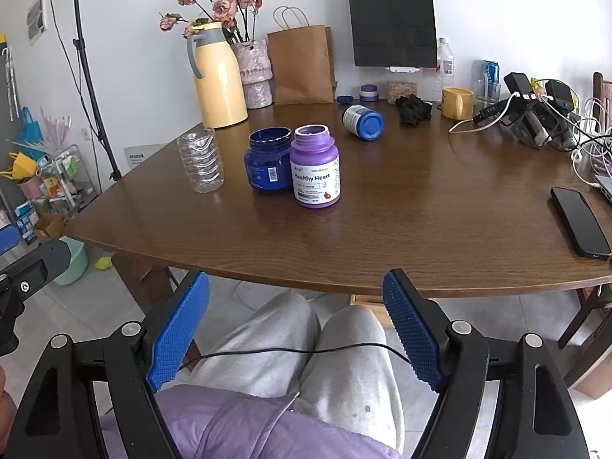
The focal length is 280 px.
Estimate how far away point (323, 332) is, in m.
0.457
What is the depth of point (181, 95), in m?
1.065
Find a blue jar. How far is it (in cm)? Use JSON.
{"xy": [269, 153], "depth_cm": 37.9}
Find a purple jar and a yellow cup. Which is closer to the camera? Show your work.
Purple jar: at (314, 154), depth ~ 33.2 cm
Yellow cup: at (457, 101), depth ~ 59.0 cm
Comparison: 33.2 < 59.0
Closer: purple jar
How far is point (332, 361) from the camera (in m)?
0.357
